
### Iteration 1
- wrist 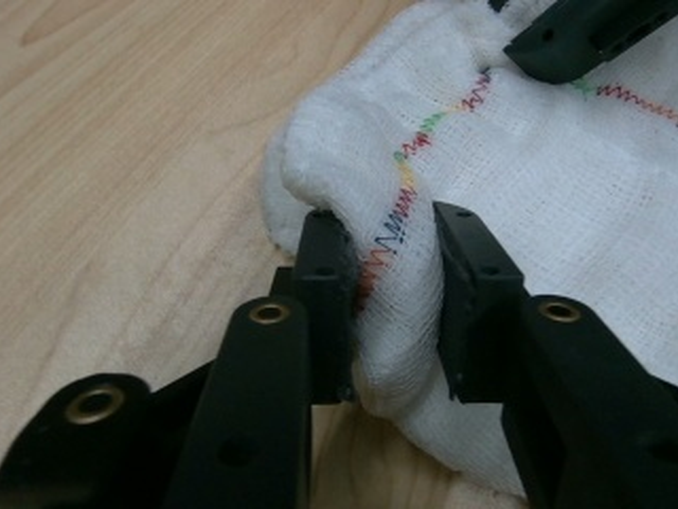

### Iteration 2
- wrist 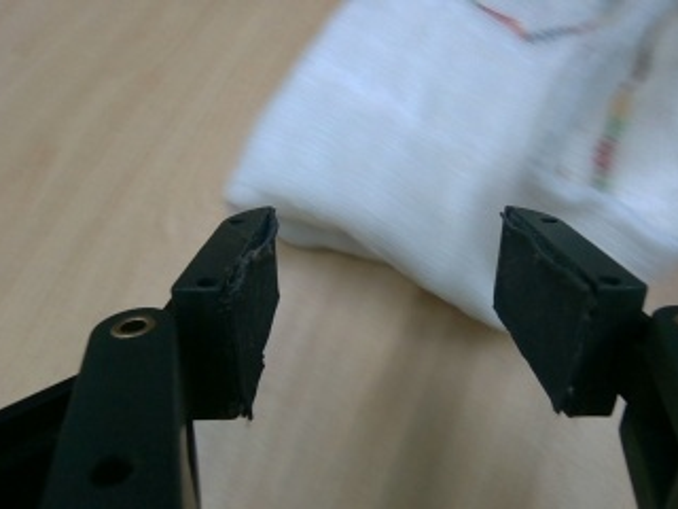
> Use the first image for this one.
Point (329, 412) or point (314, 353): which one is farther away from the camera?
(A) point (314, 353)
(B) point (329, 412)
B
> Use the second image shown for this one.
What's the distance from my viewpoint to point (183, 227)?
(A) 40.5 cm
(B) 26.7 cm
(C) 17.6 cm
C
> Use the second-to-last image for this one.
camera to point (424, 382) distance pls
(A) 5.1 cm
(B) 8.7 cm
B
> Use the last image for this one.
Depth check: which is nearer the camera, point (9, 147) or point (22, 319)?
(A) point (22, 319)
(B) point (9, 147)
A
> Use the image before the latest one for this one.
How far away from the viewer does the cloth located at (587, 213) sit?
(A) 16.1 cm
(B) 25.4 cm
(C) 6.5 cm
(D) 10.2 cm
D
